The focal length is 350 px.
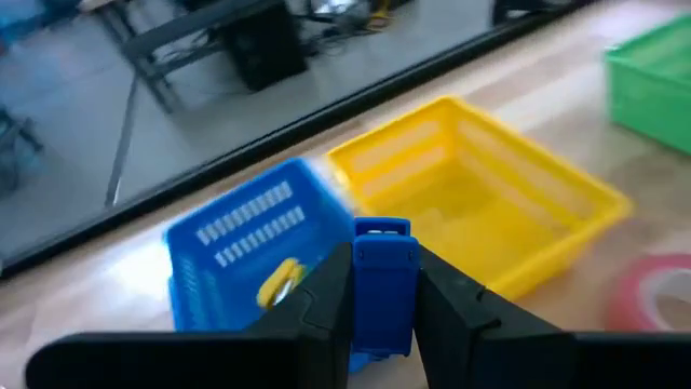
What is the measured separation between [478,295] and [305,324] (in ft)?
0.119

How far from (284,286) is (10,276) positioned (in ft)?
1.047

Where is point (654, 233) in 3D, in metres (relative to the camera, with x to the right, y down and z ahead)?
(0.190, 0.022, 0.214)

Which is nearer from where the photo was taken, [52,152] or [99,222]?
[99,222]

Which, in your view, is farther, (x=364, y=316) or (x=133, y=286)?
(x=133, y=286)

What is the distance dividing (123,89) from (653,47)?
13.229ft

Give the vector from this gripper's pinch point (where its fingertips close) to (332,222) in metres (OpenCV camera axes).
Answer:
(-0.022, -0.002, 0.141)

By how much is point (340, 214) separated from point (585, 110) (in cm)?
24.8

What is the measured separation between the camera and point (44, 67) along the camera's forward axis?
3.406m

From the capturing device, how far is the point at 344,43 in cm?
287.4

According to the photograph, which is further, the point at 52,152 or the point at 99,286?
the point at 52,152

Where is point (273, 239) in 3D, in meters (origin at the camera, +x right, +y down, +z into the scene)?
(-0.061, 0.034, 0.284)

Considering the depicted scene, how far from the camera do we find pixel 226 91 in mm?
2800

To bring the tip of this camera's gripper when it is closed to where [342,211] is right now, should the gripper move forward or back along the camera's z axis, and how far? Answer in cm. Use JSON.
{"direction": "forward", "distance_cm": 10.6}

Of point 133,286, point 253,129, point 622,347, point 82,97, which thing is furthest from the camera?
point 82,97

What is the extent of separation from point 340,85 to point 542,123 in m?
2.206

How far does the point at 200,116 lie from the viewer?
2.604 meters

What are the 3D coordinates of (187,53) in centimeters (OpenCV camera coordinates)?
(-128.7, -115.0, 277.0)

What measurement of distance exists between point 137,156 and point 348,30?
6.530 feet

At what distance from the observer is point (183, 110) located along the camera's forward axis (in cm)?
274.4

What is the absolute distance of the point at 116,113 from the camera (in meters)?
3.054

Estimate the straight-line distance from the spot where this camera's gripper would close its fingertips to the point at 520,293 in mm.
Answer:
133

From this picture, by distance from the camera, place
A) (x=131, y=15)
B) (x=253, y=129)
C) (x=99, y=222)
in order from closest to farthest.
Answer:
(x=99, y=222) < (x=253, y=129) < (x=131, y=15)

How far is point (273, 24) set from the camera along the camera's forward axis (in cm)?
241.4

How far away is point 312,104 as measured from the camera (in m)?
2.294

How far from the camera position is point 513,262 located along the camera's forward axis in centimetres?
22.3

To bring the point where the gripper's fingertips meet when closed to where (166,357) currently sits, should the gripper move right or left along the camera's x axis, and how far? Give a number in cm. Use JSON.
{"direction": "left", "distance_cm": 2.9}
